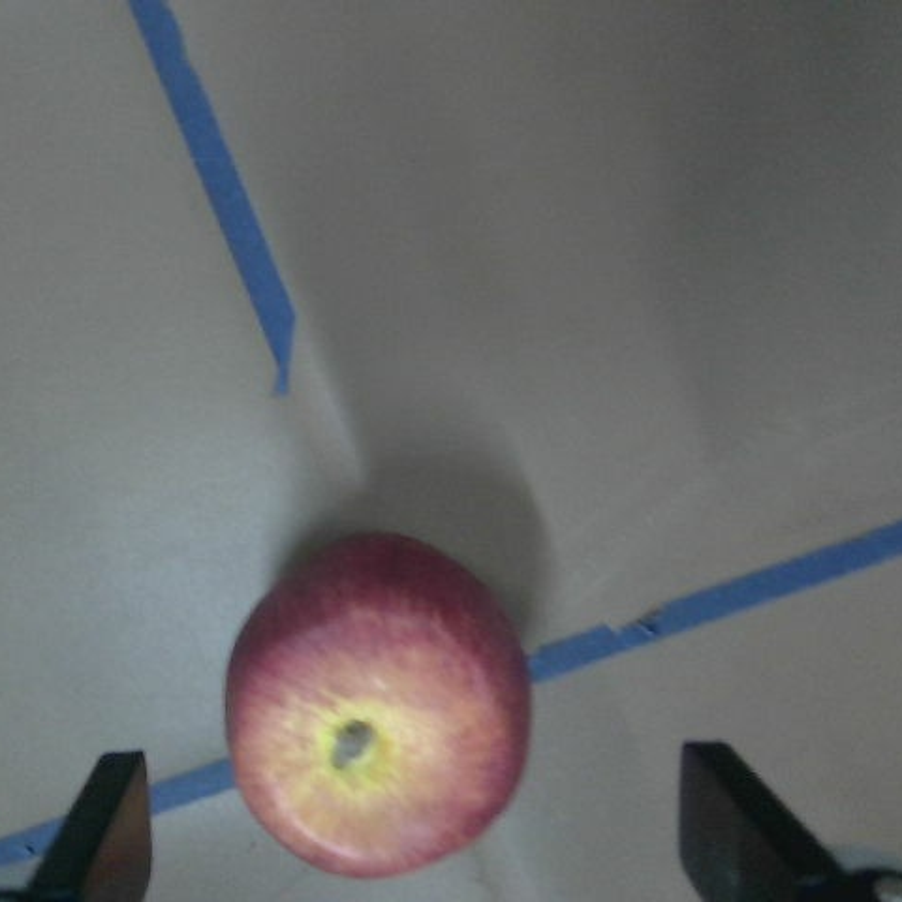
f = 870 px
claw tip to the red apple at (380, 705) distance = 1.1 inches
